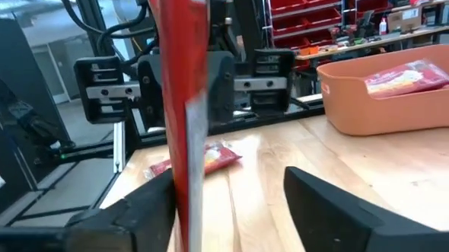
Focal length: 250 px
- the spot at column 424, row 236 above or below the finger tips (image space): below
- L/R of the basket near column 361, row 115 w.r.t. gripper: right
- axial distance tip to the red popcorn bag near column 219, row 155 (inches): 13.0
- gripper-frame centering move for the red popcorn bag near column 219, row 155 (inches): 0.5 to the right, 5.8 down
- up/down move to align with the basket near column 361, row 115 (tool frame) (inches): 2.5 down
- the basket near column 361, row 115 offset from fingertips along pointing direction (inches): 12.6
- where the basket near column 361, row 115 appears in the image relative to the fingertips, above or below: above
